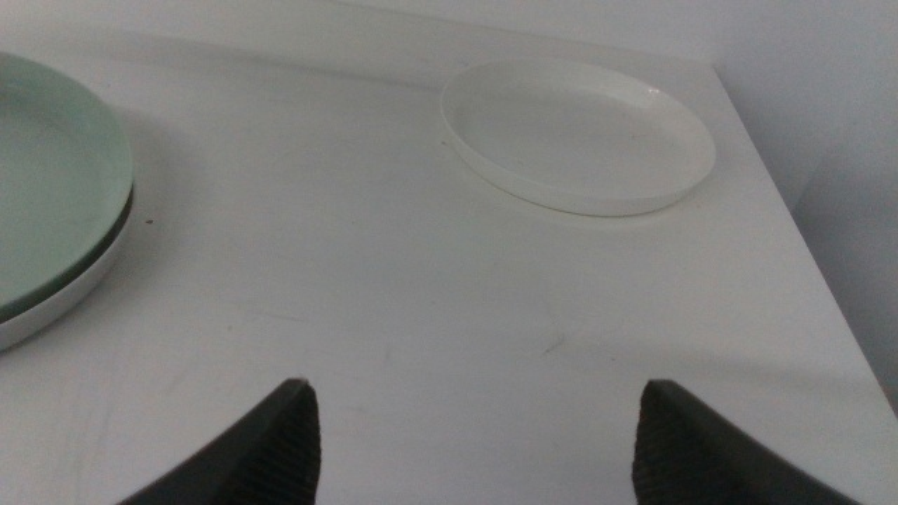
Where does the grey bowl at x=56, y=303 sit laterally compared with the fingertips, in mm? 166 millimetres to the left
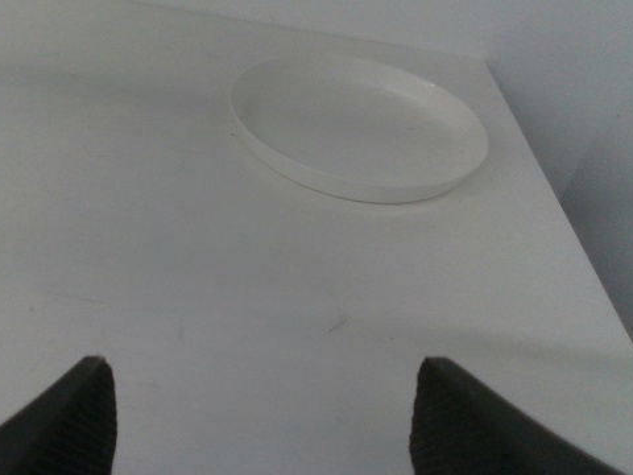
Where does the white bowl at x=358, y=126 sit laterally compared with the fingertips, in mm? 83 millimetres to the right
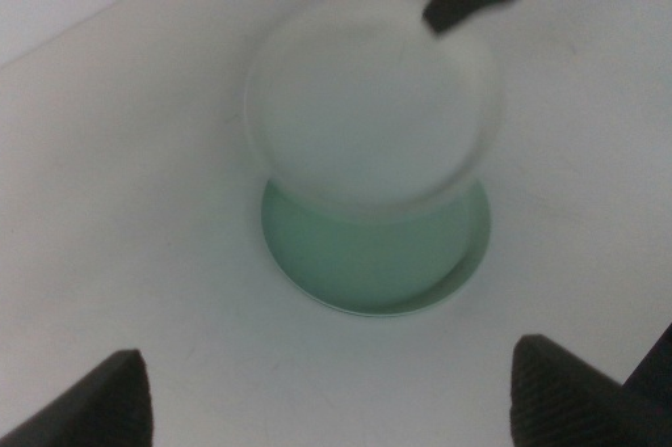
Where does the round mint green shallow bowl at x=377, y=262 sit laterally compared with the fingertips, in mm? 45 millimetres to the right
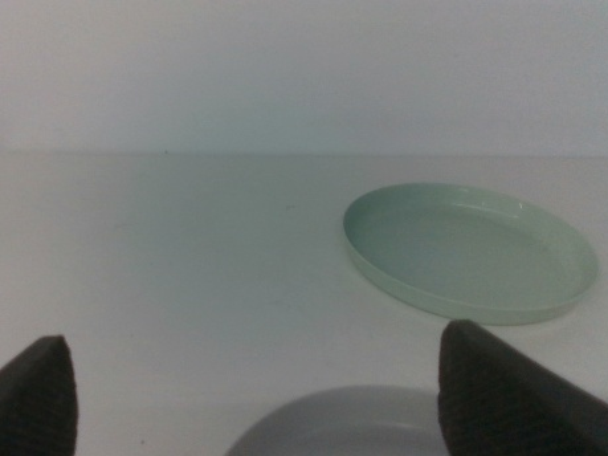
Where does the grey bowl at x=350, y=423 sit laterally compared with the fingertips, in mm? 50 millimetres to the right
